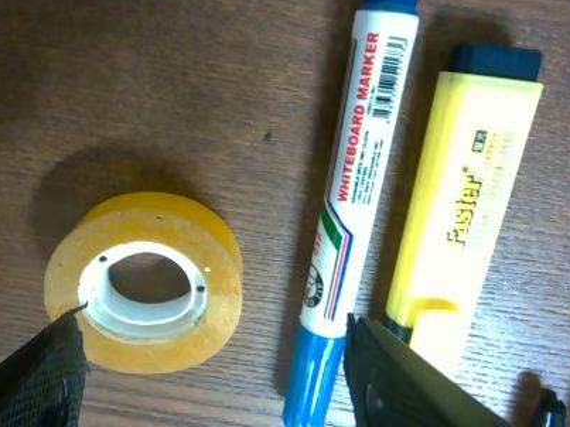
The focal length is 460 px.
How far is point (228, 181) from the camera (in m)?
0.143
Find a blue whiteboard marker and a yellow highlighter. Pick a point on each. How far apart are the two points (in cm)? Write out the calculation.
Blue whiteboard marker: pixel (350, 202), depth ≈ 12.8 cm
Yellow highlighter: pixel (463, 202), depth ≈ 12.8 cm
Difference across the image ≈ 3.2 cm
Depth difference = 12.8 − 12.8 = 0.0 cm
Distance = √(difference across the image² + depth difference²) = √(3.2² + 0.0²) = 3.2 cm
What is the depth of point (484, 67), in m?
0.120
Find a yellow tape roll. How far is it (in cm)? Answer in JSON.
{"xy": [144, 284], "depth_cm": 15.2}
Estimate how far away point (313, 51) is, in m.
0.133
